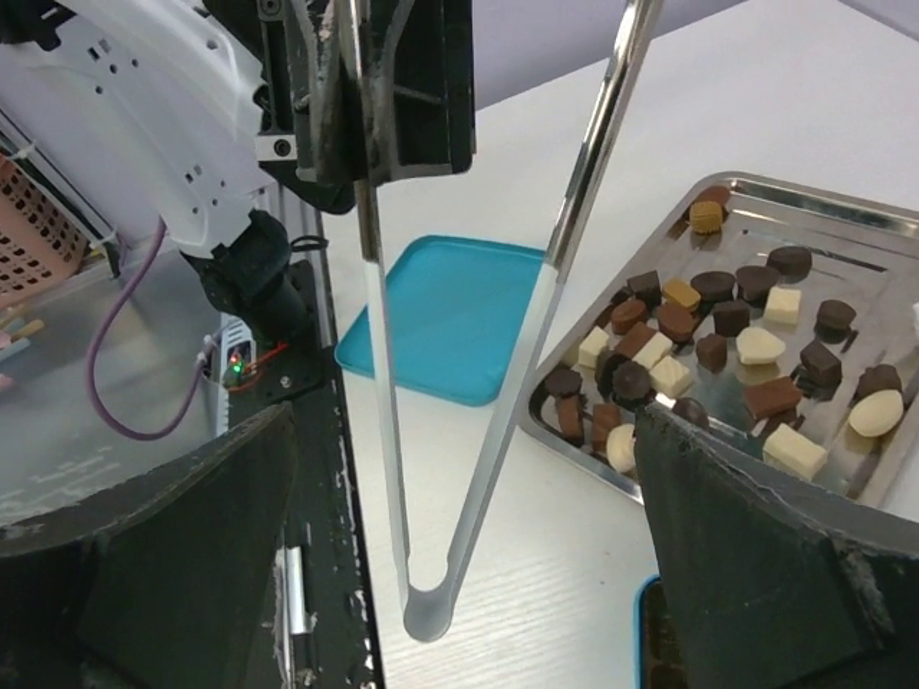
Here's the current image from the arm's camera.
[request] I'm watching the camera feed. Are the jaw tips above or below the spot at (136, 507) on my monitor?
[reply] above
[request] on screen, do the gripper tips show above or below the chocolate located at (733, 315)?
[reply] below
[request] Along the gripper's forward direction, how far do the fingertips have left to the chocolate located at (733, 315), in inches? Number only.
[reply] 9.8
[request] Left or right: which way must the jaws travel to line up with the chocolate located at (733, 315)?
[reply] right
